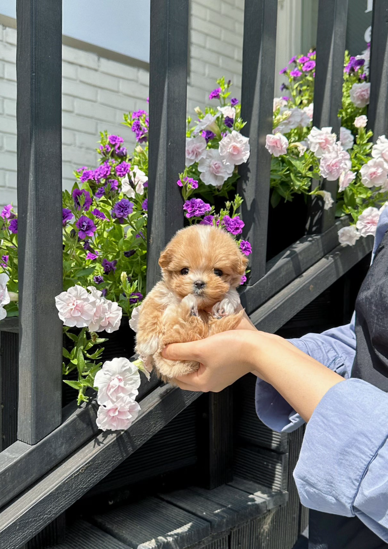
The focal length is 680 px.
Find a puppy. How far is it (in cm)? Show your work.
Position in the image: (190, 296)
Endpoints: (155, 369), (222, 230)
Size in pixels = sqrt((222 - 155)**2 + (369 - 230)**2) = 154 px
Physical size ~ 16.0 cm
Distance from the camera = focal length * physical size / size in pixels = 680 * 16.0 / 154 = 70.6 cm
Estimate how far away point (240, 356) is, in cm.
67.9
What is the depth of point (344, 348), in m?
0.802
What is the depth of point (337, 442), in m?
0.575
